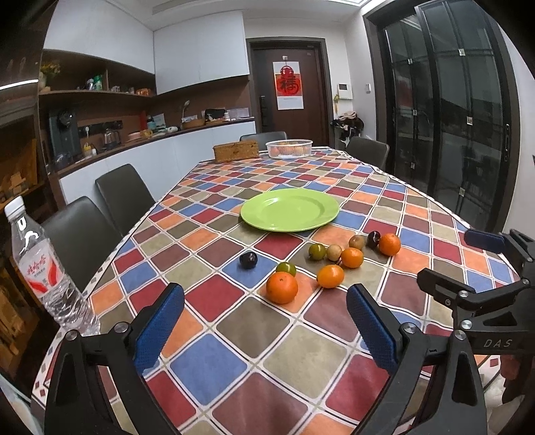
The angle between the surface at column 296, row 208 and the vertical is 88°.
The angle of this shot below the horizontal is 27°.
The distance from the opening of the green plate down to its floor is 1.5 cm.
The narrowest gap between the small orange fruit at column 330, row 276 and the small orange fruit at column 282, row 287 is 3.1 cm.
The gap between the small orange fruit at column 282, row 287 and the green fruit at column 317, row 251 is 6.7 cm.
